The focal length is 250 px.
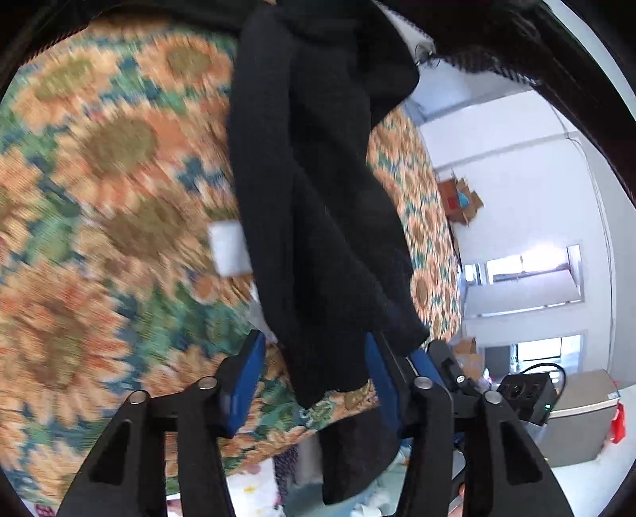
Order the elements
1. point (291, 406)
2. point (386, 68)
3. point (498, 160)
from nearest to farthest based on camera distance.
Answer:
point (291, 406) → point (386, 68) → point (498, 160)

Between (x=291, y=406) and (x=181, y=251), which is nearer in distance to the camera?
(x=181, y=251)

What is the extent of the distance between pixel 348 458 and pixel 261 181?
0.608 m

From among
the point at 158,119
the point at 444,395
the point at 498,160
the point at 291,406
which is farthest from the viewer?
the point at 498,160

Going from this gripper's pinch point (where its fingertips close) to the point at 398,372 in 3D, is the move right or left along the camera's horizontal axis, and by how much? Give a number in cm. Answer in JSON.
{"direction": "right", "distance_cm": 3.0}

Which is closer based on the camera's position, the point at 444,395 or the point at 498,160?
the point at 444,395

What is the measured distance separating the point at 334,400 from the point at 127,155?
0.243 m

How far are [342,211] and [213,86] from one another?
15.5 cm

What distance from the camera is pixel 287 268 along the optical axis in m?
0.153

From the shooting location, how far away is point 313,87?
0.182m

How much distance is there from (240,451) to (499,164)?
3.780 m

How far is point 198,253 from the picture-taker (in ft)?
0.406

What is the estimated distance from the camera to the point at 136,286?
9.7 centimetres

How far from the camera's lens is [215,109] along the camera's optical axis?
13.9 cm

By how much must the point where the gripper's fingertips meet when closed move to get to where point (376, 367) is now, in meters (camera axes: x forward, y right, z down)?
(-0.037, 0.025, 0.005)

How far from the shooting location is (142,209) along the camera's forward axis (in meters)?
0.103

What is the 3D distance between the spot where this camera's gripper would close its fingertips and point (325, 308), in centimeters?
3.3

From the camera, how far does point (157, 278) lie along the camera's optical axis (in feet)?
0.346

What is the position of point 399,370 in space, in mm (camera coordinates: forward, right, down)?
(80, 30, 36)

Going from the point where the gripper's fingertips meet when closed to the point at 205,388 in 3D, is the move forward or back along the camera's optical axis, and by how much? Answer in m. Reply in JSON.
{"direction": "back", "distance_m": 0.063}

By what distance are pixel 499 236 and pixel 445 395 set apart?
140.60 inches

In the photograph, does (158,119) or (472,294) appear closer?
(158,119)

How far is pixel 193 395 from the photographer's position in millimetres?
63

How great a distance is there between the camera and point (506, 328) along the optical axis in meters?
2.656

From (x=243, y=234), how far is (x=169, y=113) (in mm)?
101

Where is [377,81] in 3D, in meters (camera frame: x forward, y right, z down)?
(0.235, 0.080, -0.242)

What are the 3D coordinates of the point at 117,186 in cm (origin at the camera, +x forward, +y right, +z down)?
(9.2, -10.5, -4.5)
